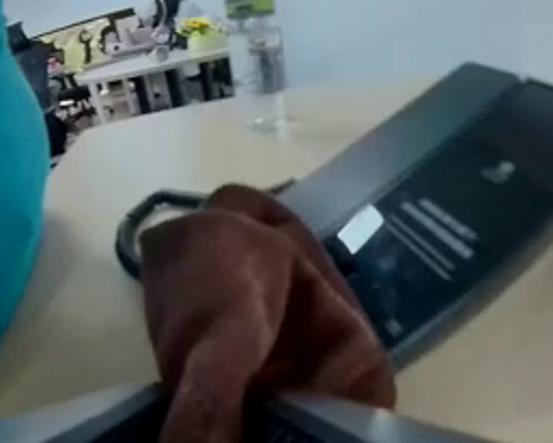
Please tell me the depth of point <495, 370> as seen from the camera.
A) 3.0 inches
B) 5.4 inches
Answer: B) 5.4 inches
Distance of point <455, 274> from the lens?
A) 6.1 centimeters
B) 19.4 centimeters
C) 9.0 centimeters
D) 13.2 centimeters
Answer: D) 13.2 centimeters
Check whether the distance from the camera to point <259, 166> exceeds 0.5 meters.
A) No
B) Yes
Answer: A) No
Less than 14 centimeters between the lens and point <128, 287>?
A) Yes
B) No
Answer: B) No
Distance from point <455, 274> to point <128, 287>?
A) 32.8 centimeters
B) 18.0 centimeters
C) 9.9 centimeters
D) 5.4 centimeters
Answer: B) 18.0 centimeters
